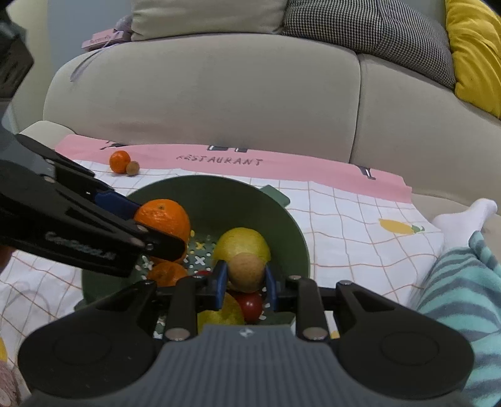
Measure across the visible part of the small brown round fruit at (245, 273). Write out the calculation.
True span ≈ 2.4 cm
Edge pixels: (244, 292), (247, 252)
Span in pixels = √((247 − 244)² + (292 − 252)²) = 40 px
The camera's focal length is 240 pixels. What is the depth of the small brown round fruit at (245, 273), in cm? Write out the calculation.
Distance from the camera = focal length × true span / span in pixels = 240 × 2.4 / 40 = 14.4 cm
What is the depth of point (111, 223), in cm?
10.0
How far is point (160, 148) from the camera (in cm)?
47.7
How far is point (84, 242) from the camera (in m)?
0.079
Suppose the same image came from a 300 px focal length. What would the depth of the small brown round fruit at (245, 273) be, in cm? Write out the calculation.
Distance from the camera = focal length × true span / span in pixels = 300 × 2.4 / 40 = 18.0 cm
